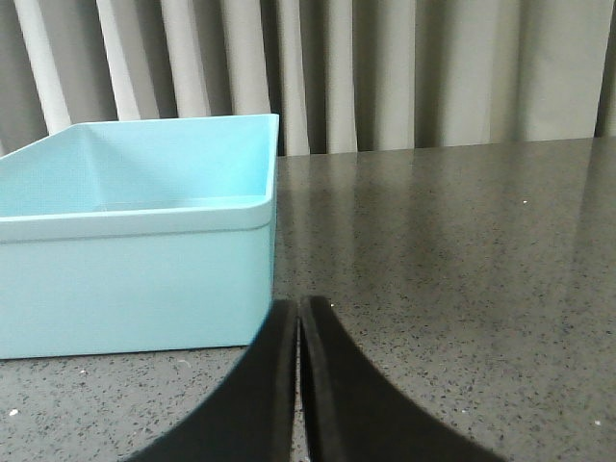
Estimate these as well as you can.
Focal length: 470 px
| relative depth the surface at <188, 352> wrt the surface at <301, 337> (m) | 0.20 |
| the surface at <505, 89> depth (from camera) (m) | 0.76 |
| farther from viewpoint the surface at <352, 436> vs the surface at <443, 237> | surface at <443, 237> |
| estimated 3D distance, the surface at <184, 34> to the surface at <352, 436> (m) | 0.73 |
